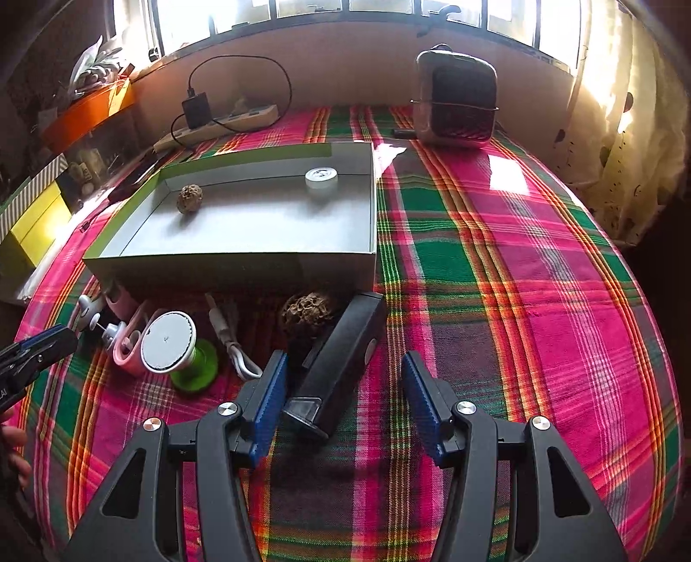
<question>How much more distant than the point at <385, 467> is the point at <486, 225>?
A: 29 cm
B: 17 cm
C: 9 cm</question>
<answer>C</answer>
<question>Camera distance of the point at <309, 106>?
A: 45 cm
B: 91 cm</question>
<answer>A</answer>
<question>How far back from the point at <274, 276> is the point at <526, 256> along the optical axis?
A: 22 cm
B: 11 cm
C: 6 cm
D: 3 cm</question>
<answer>D</answer>
